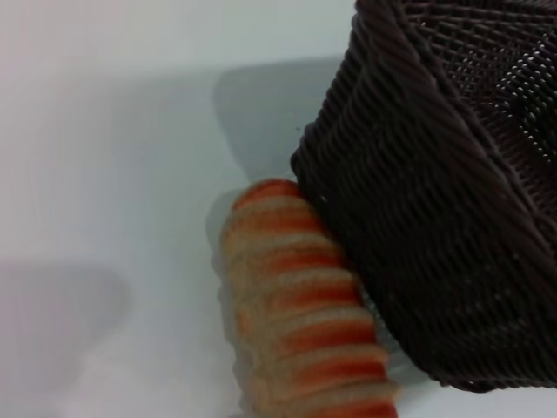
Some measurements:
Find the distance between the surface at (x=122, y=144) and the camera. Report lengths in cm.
29.3 centimeters
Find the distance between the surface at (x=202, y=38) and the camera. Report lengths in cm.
34.2 centimeters
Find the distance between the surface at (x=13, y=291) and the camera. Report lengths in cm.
24.4 centimeters
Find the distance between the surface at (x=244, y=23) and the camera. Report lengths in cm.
36.2 centimeters
